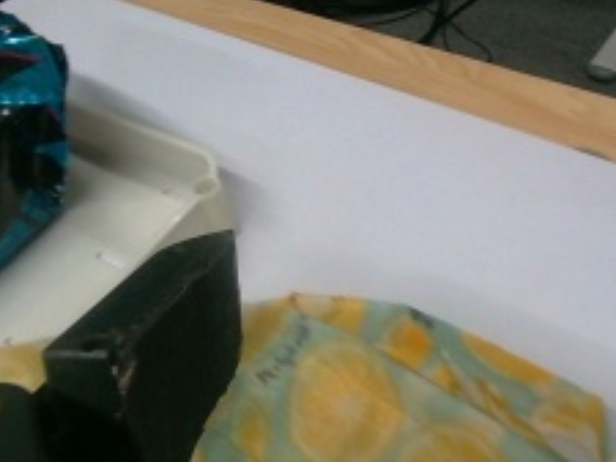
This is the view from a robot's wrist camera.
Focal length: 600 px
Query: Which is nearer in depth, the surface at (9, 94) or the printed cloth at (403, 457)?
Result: printed cloth at (403, 457)
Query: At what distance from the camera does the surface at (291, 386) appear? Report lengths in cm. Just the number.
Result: 25.7
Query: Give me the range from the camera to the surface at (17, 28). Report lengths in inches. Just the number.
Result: 13.8
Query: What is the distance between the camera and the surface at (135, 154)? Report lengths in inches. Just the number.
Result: 15.9
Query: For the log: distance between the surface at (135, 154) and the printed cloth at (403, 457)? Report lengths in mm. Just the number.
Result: 267
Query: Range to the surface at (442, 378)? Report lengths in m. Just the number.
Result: 0.239
